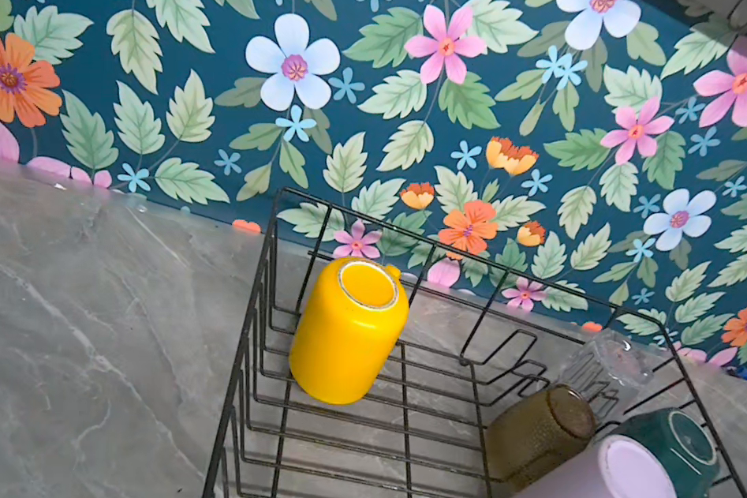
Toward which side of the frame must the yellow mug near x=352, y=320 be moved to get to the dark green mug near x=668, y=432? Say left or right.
right
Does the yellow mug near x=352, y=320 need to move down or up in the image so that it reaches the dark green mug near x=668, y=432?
down
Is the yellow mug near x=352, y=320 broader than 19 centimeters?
No
